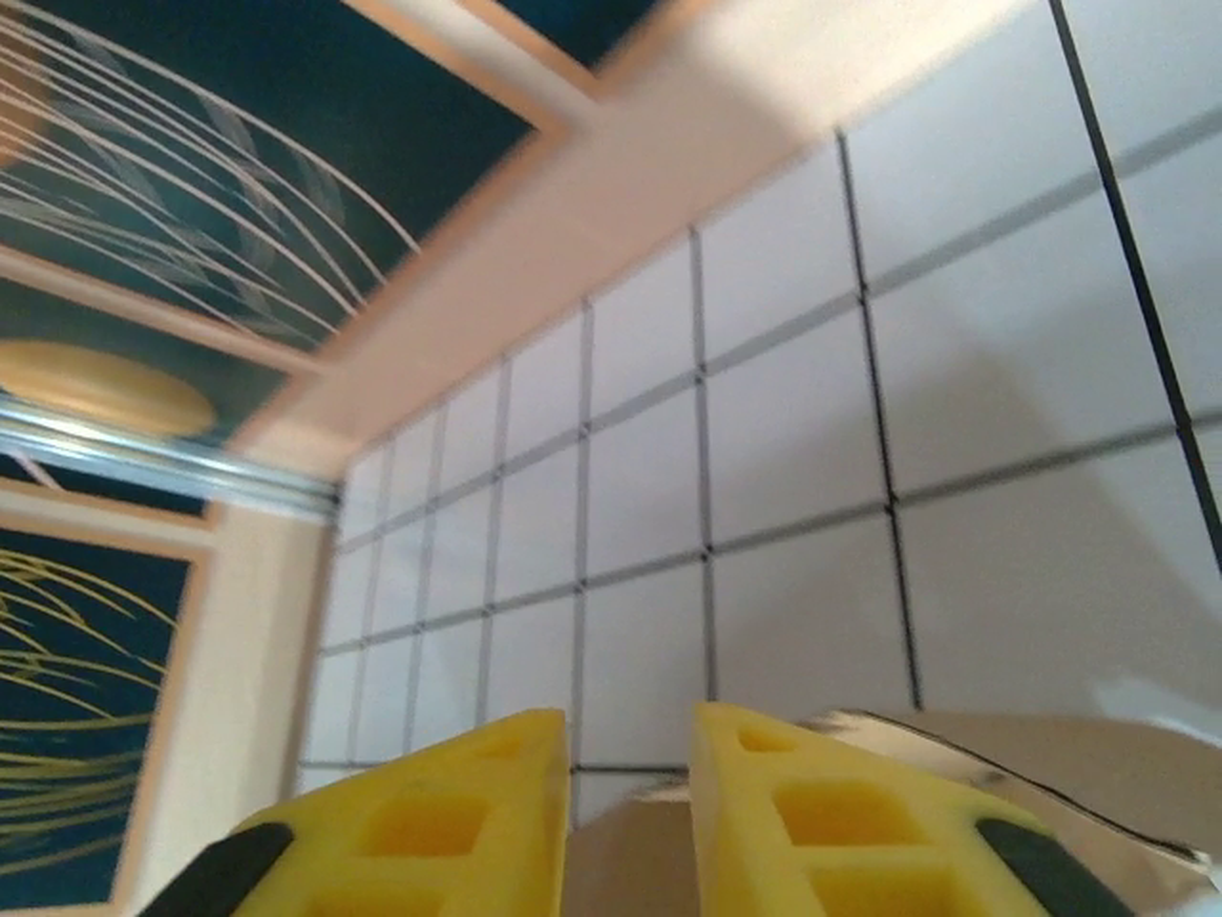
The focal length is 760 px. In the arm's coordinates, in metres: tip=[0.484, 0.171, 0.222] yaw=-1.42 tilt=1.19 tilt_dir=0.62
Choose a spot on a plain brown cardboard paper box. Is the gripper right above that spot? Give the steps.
Plain brown cardboard paper box: pixel (1152, 778)
Spot straight below the gripper: (1170, 813)
Error right in the image ≈ -0.002 m
Error up in the image ≈ 0.009 m
Image right, in the arm's axes = (cos(yaw), sin(yaw)) = (cos(-1.42), sin(-1.42)) = (0.150, -0.989)
Image up, in the arm's axes = (-sin(yaw), cos(yaw)) = (0.989, 0.150)
Move = error right · image right + error up · image up = -0.002 · (0.150, -0.989) + 0.009 · (0.989, 0.150) = (0.009, 0.003) m
Goal = tip + move = (0.484, 0.171) + (0.009, 0.003) = (0.493, 0.174) m
Length of the move = √(0.009² + 0.003²) = 0.009 m
Lined up (within 0.02 m)? 0.009 < 0.02, so yes
